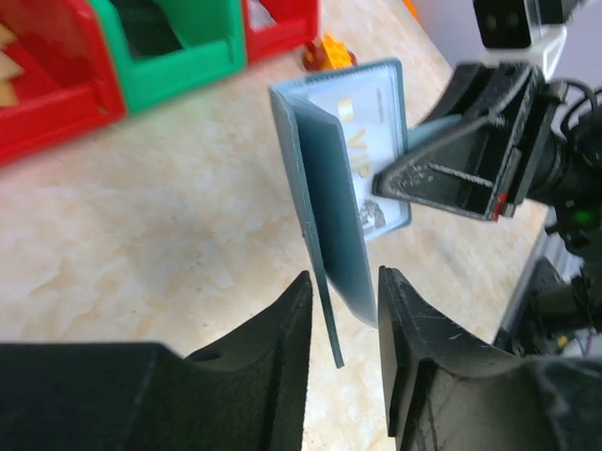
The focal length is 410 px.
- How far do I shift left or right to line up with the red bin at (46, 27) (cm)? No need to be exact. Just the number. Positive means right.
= -19
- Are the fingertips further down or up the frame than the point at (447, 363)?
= up
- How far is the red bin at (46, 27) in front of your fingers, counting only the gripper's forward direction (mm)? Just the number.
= 179
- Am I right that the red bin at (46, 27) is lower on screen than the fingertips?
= no
